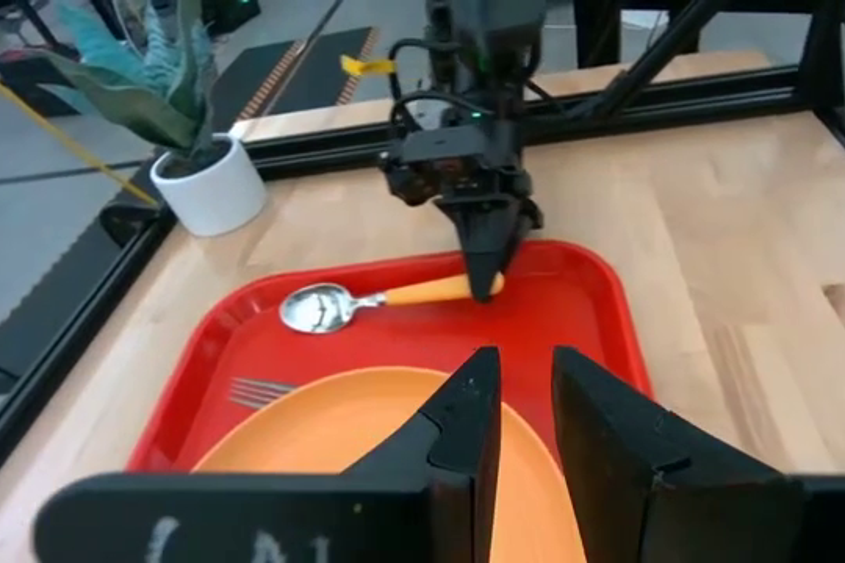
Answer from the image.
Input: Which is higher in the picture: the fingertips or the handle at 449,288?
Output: the handle at 449,288
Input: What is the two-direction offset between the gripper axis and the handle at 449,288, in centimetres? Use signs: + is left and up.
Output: [3.6, -8.8]
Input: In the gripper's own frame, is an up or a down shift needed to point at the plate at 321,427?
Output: down
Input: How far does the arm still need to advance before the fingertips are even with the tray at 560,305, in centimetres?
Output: 27.8
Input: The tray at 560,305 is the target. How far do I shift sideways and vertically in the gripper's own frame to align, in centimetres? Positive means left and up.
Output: [-5.3, -9.7]
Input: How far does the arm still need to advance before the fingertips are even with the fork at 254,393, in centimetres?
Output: 24.4
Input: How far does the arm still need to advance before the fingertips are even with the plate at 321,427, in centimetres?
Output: 19.0
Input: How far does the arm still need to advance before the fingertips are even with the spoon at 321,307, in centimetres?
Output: 30.8
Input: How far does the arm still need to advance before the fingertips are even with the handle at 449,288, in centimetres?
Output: 29.4
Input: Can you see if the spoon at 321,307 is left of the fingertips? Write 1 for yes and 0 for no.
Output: 1
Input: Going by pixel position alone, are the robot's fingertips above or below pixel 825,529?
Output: above
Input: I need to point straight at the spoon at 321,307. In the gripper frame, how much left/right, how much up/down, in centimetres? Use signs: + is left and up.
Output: [14.8, -11.0]
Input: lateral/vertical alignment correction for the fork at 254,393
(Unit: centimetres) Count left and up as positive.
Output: [18.7, -15.7]
